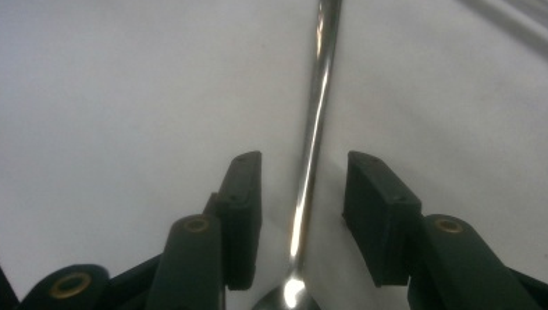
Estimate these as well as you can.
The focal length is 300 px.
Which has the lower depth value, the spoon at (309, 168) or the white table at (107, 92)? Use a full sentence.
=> Of the spoon at (309, 168) and the white table at (107, 92), the camera is closer to the spoon.
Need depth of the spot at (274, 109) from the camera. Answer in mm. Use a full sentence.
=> Seen from the camera, the spot at (274, 109) lies at a depth of 126 mm.
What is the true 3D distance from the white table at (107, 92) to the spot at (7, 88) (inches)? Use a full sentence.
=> The actual distance between the white table at (107, 92) and the spot at (7, 88) is close to 2.1 in.
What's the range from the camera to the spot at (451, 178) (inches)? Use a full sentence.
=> The spot at (451, 178) appears at a camera distance of 4.4 in.
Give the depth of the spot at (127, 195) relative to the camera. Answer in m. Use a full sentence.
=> From where the picture was taken, the spot at (127, 195) is about 0.125 m away.
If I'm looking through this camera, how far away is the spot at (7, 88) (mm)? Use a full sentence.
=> In this image, the depth of the spot at (7, 88) is roughly 146 mm.
